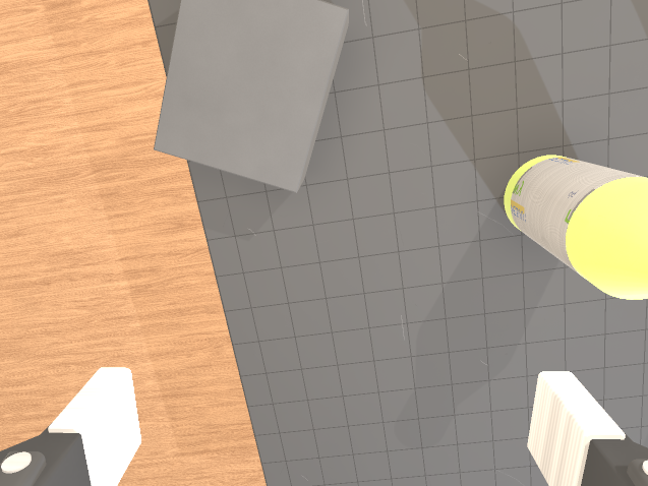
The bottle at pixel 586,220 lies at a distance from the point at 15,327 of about 1.61 m.
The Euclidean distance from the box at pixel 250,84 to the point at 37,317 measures 1.42 m.
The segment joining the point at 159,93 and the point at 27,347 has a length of 0.90 m.
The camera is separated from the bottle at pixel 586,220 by 0.24 m.
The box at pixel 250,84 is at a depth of 0.28 m.
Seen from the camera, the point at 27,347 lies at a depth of 1.42 m.
